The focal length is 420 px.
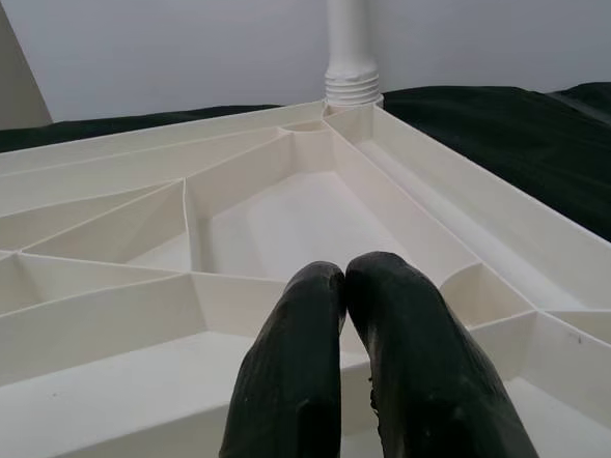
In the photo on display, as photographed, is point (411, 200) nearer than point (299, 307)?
No

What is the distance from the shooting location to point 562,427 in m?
0.139

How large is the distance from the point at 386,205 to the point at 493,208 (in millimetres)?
62

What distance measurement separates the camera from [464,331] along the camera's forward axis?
69 mm

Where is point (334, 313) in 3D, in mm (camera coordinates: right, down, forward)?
(5, 14, 71)

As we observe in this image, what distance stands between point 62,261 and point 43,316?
1.38 inches

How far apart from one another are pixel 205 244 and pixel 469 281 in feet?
0.515

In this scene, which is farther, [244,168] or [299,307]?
[244,168]

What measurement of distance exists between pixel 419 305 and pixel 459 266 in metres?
0.129

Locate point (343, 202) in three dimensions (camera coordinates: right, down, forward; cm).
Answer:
(2.7, -1.9, 29.6)

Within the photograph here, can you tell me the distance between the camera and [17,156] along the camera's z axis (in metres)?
0.311

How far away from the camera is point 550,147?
14.54 inches

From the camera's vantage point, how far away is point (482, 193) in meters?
0.239

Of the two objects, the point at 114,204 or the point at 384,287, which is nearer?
the point at 384,287

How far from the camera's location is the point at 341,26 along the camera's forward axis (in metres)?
0.401

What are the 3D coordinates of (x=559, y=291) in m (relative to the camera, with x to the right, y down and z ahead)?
(0.117, 0.029, 0.190)

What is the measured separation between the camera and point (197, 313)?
0.186 m

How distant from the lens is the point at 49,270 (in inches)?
7.98

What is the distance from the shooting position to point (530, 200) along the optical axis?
8.10 inches

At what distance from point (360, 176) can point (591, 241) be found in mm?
150

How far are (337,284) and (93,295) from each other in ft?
0.431
